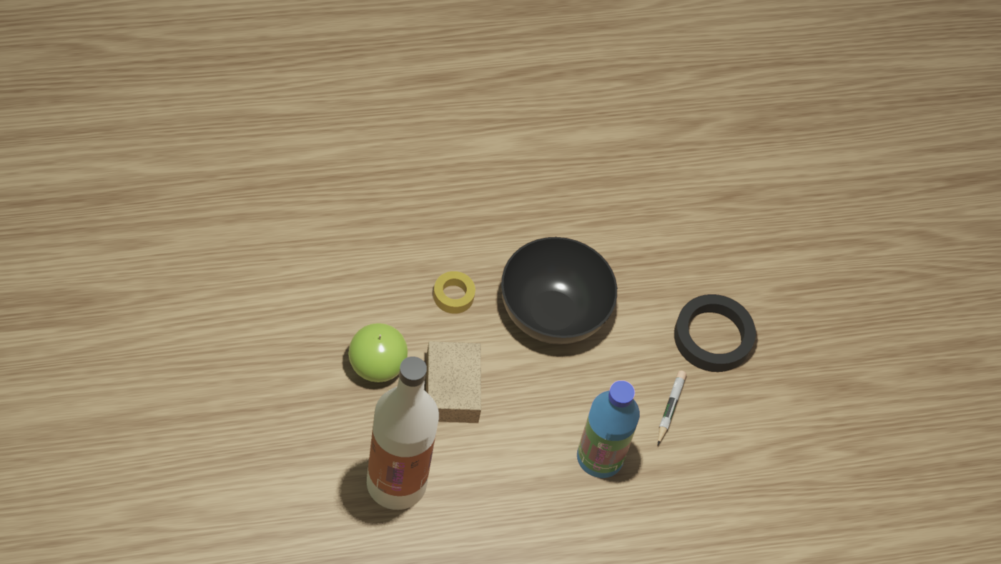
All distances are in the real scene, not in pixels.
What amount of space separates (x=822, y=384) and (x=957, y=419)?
0.184m

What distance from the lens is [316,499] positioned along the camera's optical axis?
247.8cm

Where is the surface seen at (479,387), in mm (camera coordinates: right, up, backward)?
(-27, -134, -2540)

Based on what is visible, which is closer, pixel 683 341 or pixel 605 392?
pixel 605 392

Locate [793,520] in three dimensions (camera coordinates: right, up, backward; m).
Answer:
(0.372, -0.303, -2.533)

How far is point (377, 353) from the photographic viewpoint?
99.12 inches

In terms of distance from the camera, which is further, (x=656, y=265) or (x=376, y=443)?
(x=656, y=265)

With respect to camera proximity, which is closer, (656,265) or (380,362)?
(380,362)

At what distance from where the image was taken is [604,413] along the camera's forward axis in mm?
2421

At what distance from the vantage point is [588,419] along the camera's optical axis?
2.461 m

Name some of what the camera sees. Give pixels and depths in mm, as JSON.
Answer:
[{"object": "bowl", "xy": [558, 290], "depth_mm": 2667}]

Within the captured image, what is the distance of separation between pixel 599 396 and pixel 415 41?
0.684 metres

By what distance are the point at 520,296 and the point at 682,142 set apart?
14.24 inches

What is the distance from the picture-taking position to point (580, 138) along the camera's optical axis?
2.805 meters

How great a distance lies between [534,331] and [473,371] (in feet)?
0.306

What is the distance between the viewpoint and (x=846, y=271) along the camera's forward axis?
273.7 centimetres

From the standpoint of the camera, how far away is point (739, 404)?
102.82 inches

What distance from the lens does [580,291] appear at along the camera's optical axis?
2.663 m
